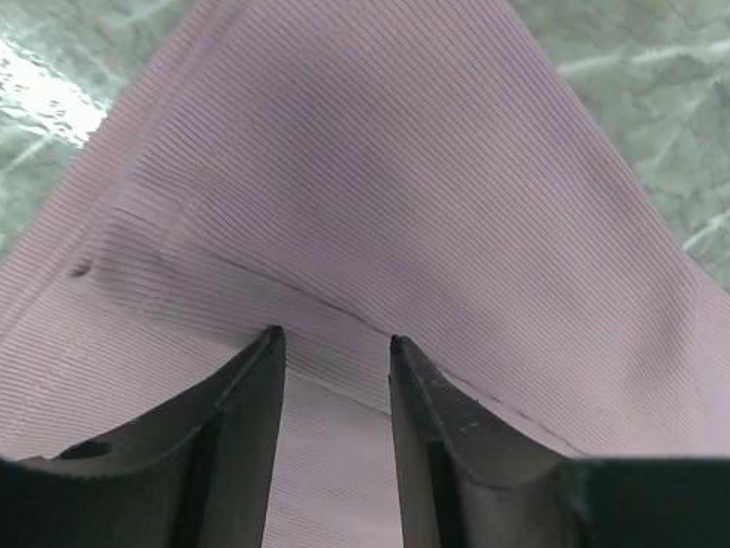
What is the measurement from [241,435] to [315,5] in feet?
0.319

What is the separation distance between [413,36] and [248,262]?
0.237 feet

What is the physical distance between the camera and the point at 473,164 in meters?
0.161

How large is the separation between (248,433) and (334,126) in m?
0.081

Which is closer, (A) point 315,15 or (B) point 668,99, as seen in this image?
(A) point 315,15

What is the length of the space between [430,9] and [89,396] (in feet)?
0.461

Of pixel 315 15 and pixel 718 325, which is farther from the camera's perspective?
pixel 718 325

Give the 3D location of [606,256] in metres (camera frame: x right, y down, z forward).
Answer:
(0.076, -0.006, 0.183)

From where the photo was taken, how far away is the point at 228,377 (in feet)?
0.355

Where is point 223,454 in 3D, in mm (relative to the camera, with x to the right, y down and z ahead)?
(-21, 27, 85)

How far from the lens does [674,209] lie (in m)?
0.183

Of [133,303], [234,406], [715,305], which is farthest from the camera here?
[715,305]

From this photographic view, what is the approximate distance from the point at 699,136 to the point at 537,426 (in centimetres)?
11.0

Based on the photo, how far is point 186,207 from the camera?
147mm

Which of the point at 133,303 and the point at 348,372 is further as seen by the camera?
the point at 348,372

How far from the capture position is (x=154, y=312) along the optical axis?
0.157 metres

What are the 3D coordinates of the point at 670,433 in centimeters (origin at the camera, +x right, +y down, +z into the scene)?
(11.9, 6.2, 22.5)

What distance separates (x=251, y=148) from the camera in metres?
0.145

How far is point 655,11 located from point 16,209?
0.172 meters

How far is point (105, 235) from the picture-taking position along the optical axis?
0.145m

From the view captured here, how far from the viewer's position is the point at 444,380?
0.109 meters

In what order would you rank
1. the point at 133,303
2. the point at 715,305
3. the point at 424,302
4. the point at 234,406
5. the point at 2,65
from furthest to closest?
1. the point at 715,305
2. the point at 424,302
3. the point at 133,303
4. the point at 2,65
5. the point at 234,406

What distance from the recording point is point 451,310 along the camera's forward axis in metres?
0.181
